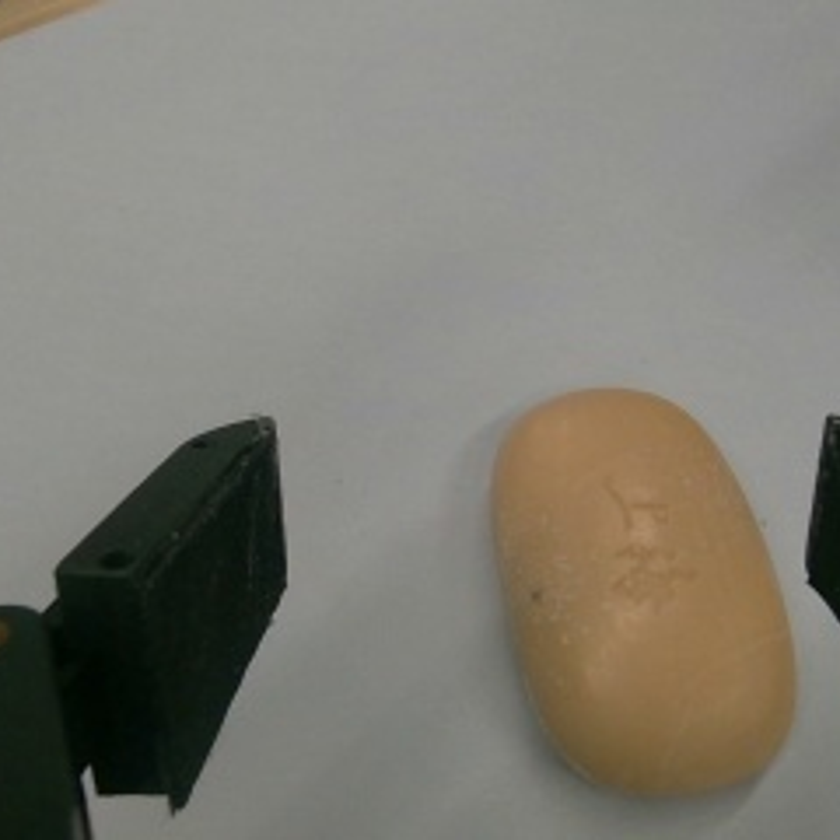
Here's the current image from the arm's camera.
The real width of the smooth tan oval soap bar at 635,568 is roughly 5.5 cm.
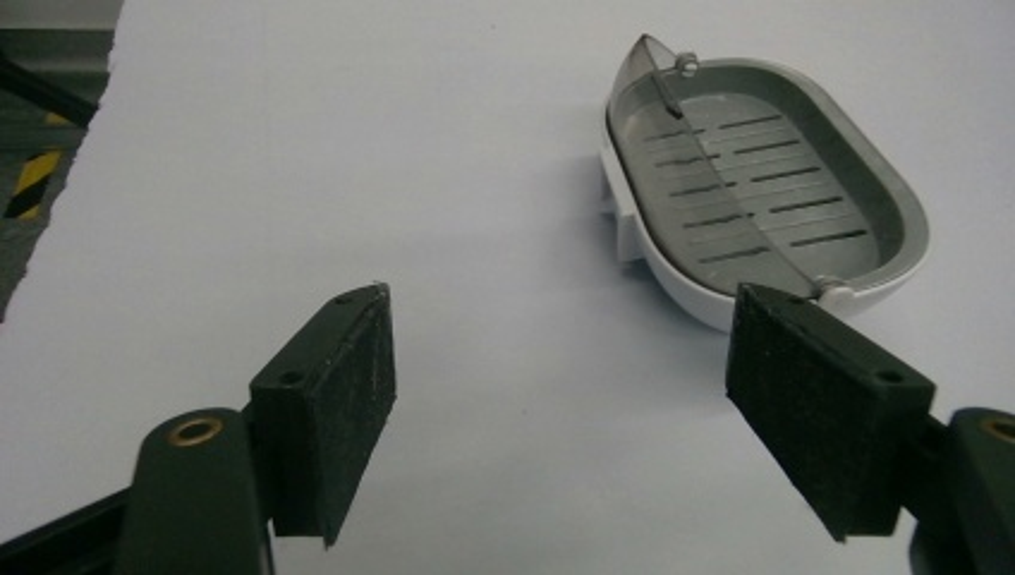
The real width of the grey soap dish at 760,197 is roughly 11.4 cm.
